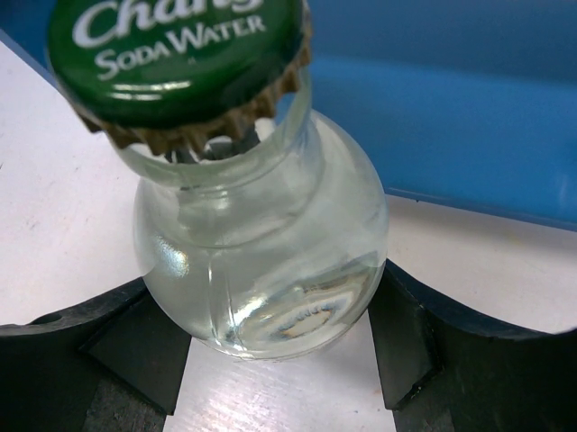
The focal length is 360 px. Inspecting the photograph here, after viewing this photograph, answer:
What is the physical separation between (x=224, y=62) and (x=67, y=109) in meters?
0.37

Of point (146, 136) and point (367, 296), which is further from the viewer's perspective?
point (367, 296)

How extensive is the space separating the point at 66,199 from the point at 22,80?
0.17 m

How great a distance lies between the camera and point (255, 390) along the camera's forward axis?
231 mm

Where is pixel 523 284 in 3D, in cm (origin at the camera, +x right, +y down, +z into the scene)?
(14.9, 4.6, 23.0)

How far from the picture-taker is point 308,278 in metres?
0.09

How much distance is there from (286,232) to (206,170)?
2.6cm

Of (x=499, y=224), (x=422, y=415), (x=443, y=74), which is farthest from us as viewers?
(x=443, y=74)

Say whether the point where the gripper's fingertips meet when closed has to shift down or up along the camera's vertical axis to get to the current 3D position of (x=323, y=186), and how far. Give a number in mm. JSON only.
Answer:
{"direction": "up", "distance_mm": 25}

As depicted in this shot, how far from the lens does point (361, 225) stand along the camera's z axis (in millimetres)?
96

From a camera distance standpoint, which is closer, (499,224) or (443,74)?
(499,224)

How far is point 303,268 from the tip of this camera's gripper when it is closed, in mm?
62

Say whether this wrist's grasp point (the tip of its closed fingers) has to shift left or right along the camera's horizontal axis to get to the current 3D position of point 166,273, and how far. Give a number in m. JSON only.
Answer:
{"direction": "left", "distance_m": 0.028}

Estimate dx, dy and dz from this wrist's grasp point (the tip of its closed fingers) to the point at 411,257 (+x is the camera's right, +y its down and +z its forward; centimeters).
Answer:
(8.6, 1.2, 9.7)

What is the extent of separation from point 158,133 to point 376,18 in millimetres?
322

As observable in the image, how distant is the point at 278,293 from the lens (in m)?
0.09

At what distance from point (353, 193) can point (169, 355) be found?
7.6 centimetres

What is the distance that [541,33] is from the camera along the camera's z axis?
0.28m

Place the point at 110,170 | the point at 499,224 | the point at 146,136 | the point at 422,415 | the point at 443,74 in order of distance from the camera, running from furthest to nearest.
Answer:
the point at 110,170
the point at 443,74
the point at 499,224
the point at 422,415
the point at 146,136

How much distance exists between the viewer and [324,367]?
0.756 ft

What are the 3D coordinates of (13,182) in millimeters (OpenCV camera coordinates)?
(-259, -29, 321)

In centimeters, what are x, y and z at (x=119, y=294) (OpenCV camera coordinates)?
(-4.7, 2.2, 9.4)

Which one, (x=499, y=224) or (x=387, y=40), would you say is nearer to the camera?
(x=499, y=224)

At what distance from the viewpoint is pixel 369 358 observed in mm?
228

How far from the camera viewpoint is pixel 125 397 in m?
0.08

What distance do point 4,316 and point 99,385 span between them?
0.919 feet

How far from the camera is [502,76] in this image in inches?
10.88
